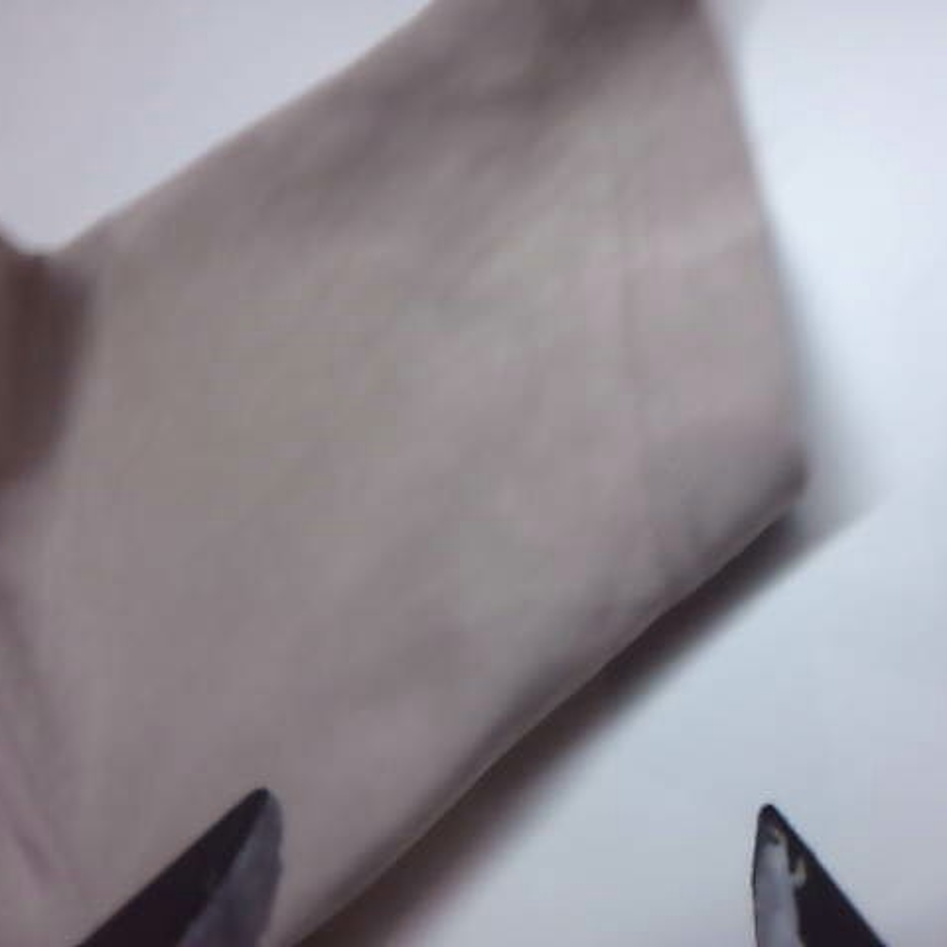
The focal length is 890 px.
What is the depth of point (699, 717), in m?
0.151
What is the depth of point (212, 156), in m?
0.226
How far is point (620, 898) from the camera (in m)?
0.152
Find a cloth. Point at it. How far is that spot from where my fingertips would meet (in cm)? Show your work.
Where the fingertips would meet: at (513, 820), depth ≈ 9.6 cm
Cloth: at (360, 435), depth ≈ 19.3 cm
Ahead = object depth - fingertip depth = 19.3 - 9.6 = 9.7 cm
Right of the fingertips ≈ -4.2 cm
Down from the fingertips ≈ -4.5 cm
Straight-line distance = √(ahead² + right² + down²) = √(9.7² + (-4.2)² + (-4.5)²) = 11.5 cm
